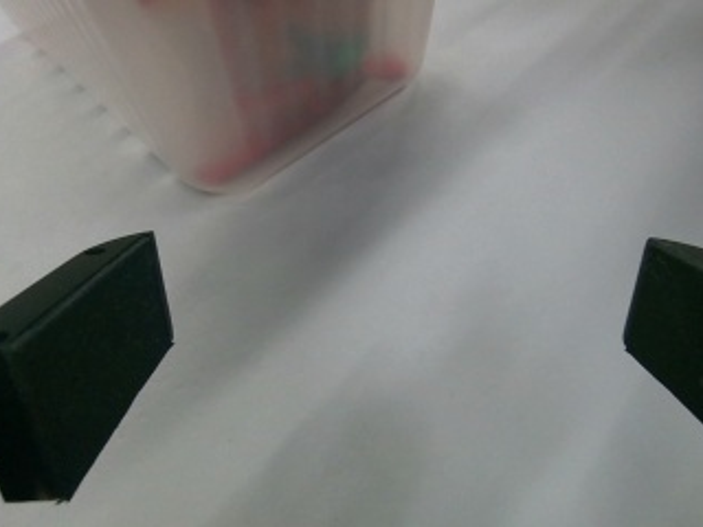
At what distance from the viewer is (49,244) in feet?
0.625

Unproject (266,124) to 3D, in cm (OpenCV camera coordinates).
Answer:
(-3.2, -5.2, 18.0)

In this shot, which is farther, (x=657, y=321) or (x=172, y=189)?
(x=172, y=189)

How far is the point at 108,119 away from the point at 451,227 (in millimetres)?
173

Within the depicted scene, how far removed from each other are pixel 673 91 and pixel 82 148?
0.908ft

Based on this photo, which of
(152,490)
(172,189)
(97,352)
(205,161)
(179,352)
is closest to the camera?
(97,352)

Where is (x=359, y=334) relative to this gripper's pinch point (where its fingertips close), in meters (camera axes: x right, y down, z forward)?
(-0.010, 0.022, 0.048)

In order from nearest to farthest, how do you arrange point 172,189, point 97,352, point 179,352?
1. point 97,352
2. point 179,352
3. point 172,189

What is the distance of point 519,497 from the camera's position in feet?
0.422

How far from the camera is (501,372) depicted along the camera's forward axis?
149mm

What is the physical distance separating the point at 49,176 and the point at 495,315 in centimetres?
19.7

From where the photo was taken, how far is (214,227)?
0.190m

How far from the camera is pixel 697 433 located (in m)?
0.134

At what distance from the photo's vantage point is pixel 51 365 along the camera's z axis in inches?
2.49

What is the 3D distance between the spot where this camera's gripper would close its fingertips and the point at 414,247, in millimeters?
68

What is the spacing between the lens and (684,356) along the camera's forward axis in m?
0.069

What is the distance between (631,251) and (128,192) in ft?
0.660

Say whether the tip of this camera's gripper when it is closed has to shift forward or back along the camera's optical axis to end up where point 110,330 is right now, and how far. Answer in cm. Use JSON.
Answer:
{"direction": "back", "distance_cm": 3.7}

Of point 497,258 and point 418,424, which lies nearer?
point 418,424

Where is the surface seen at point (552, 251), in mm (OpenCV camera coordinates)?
(74, -4, 173)

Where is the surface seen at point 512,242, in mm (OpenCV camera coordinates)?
(60, -8, 176)

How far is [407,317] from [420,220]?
0.042 m

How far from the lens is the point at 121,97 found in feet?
0.586

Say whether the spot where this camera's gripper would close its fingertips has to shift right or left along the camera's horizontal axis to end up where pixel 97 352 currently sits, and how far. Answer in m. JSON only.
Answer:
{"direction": "left", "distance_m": 0.051}

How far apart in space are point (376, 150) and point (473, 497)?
0.140 metres

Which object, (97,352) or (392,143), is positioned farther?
(392,143)

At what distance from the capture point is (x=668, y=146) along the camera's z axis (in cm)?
19.9
